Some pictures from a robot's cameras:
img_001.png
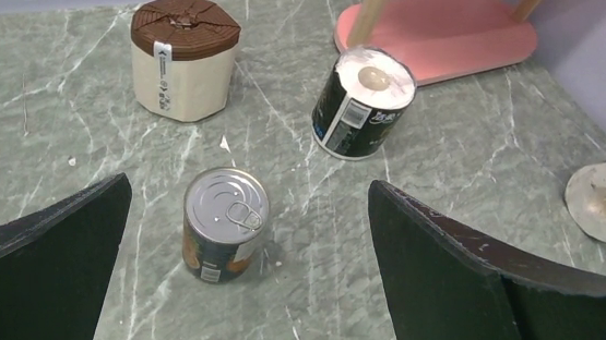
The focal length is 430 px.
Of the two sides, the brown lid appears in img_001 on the left.
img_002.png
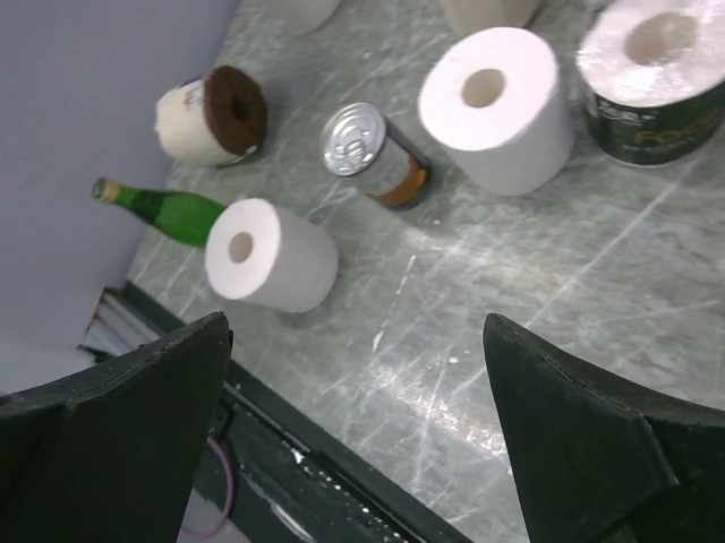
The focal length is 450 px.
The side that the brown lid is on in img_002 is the left.
